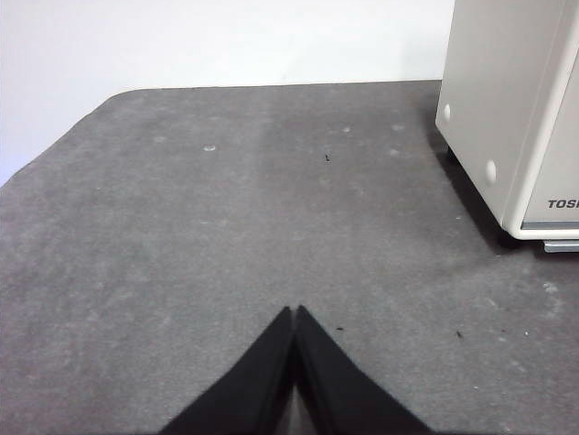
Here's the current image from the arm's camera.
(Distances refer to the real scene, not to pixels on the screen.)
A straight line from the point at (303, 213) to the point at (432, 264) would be 122 millimeters long.
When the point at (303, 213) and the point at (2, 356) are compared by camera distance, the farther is the point at (303, 213).
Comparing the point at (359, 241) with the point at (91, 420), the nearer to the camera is the point at (91, 420).
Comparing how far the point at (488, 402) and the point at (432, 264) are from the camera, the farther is the point at (432, 264).
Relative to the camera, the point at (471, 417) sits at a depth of 215 millimeters.
